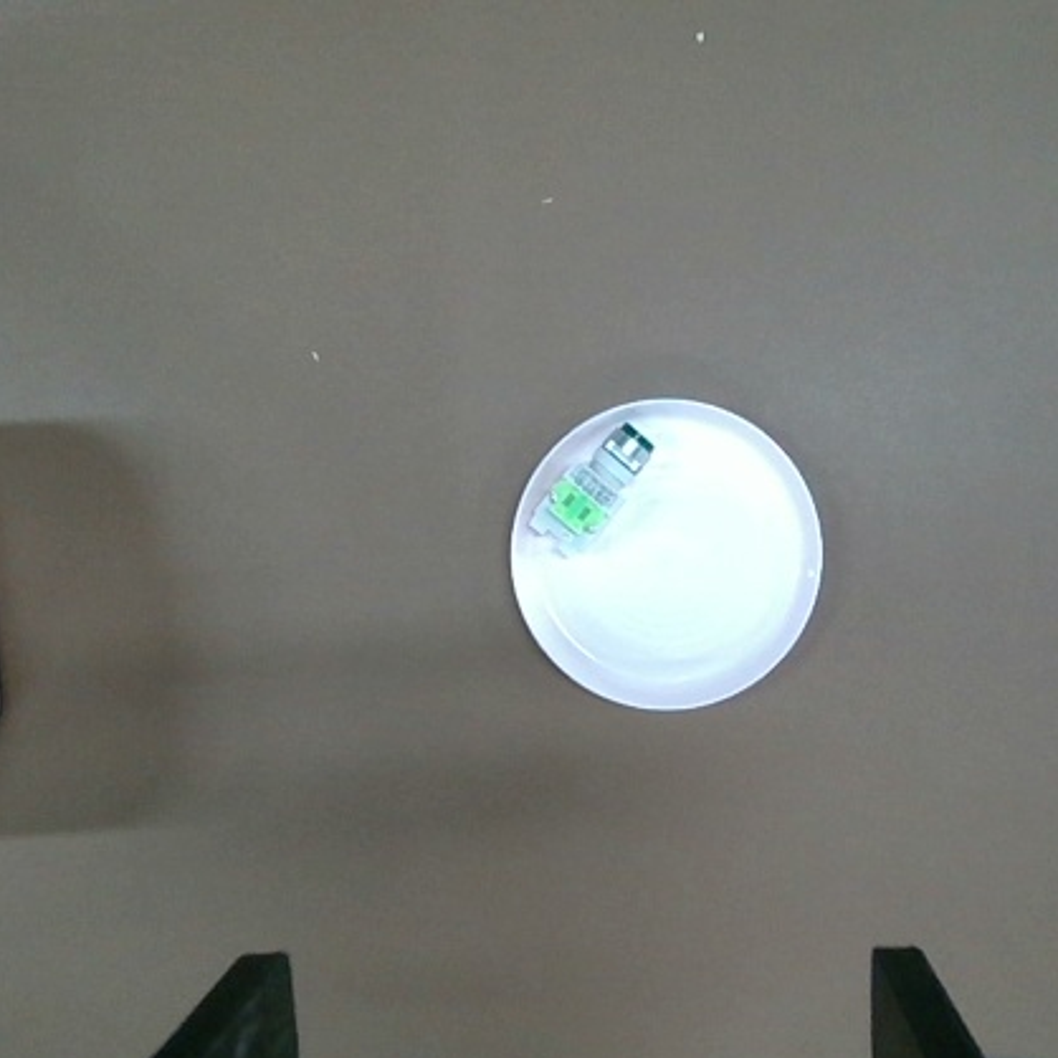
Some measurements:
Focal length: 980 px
Side to side, the width of the plate is about 18.4 cm.
From the lens, the plate is about 59.6 cm away.
